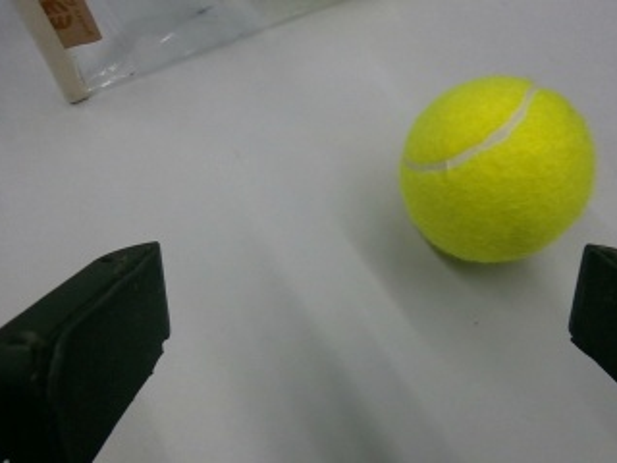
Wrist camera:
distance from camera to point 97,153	21 centimeters
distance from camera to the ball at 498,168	12 centimeters
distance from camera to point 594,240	17 centimeters
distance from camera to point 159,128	22 centimeters
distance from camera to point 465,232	13 centimeters
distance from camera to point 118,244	19 centimeters
